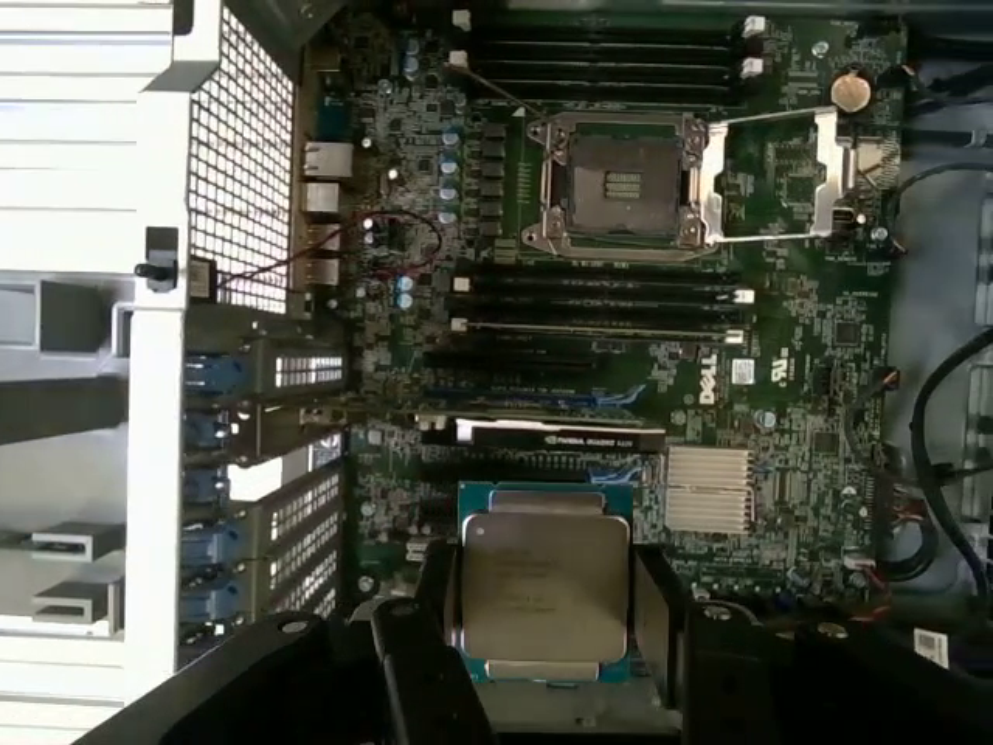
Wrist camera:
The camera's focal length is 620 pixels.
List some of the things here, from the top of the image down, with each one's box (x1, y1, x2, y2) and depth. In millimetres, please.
1. green computer motherboard: [306, 9, 906, 604]; 321 mm
2. black cable: [911, 96, 993, 116]; 329 mm
3. metal CPU socket: [566, 133, 681, 236]; 323 mm
4. silver heatsink: [664, 445, 754, 534]; 322 mm
5. black cable: [877, 517, 939, 582]; 323 mm

